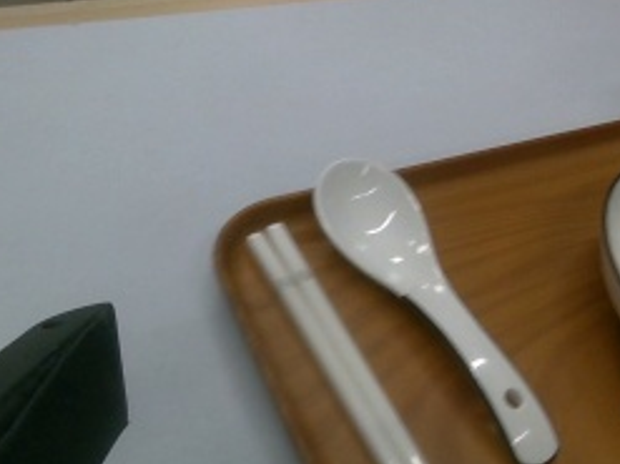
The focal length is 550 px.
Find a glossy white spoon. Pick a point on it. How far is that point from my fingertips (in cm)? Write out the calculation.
Where the fingertips would meet: at (365, 324), depth ~ 11.4 cm
Glossy white spoon: at (427, 289), depth ~ 19.8 cm
Ahead = object depth - fingertip depth = 19.8 - 11.4 = 8.4 cm
Right of the fingertips ~ 3.0 cm
Down from the fingertips ~ -0.7 cm
Straight-line distance = sqrt(ahead**2 + right**2 + down**2) = sqrt(8.4**2 + 3.0**2 + (-0.7)**2) = 8.9 cm
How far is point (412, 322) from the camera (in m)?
0.200
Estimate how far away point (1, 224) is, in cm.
22.3
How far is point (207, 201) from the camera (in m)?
0.242
